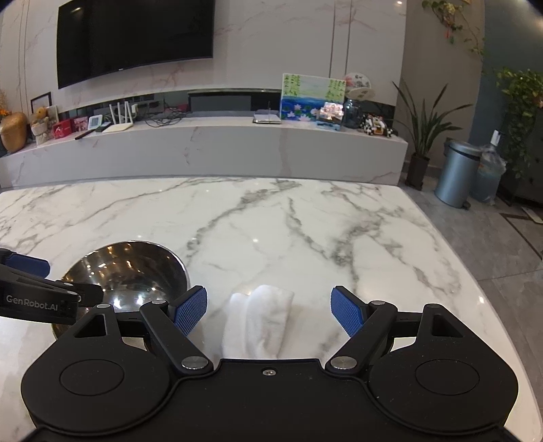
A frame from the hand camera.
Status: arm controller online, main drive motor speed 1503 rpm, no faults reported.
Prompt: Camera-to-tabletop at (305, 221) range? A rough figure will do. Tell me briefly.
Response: The tabletop at (305, 221) sits about 39 cm away.

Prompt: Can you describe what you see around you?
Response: I'm looking over a white marble-patterned table with a shiny metal bowl and a crumpled white cloth on it, and black gripper parts in the foreground. Behind the table is a long low ledge holding various small items, with a dark TV screen on the wall above. To the right there are green plants and a bin on a grey tiled floor.

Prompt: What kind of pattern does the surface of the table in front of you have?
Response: It has grey and brownish marble-like veins running across white.

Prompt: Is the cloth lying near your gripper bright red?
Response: No, it's white.

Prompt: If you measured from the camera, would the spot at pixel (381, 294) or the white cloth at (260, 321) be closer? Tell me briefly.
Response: Looks like the white cloth at (260, 321).

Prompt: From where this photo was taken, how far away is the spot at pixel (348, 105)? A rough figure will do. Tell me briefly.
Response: It's roughly 136 cm from the lens.

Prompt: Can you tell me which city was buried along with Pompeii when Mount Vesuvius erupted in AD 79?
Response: Herculaneum was also buried by the eruption of Mount Vesuvius in AD 79.

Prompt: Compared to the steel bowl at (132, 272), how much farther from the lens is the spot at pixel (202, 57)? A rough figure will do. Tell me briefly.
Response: Roughly 96 cm.

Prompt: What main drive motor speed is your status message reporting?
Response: 1503 rpm.

